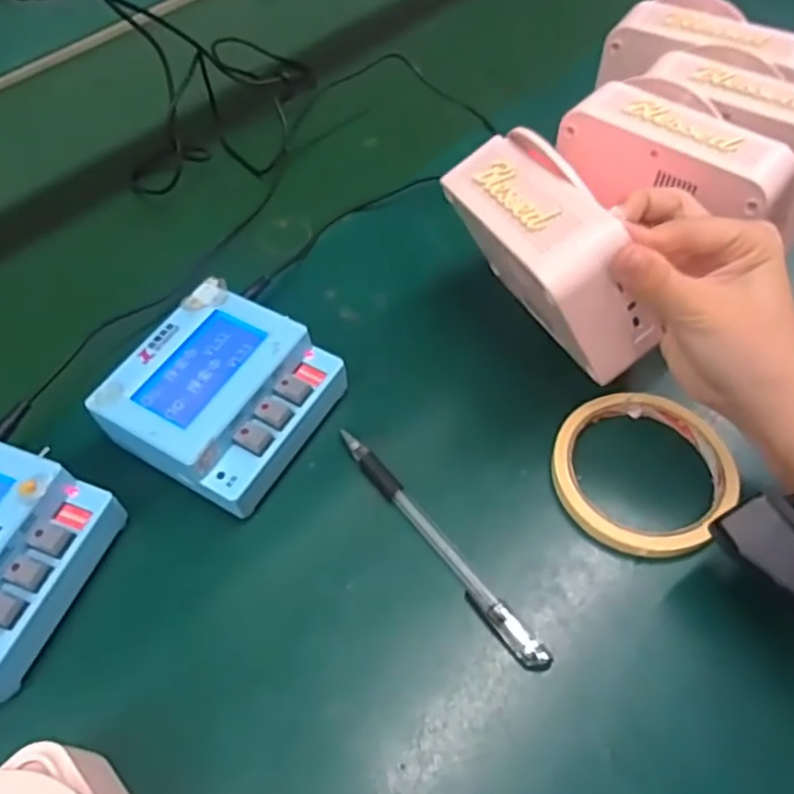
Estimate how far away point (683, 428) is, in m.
0.344
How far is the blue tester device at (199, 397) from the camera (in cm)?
37.0
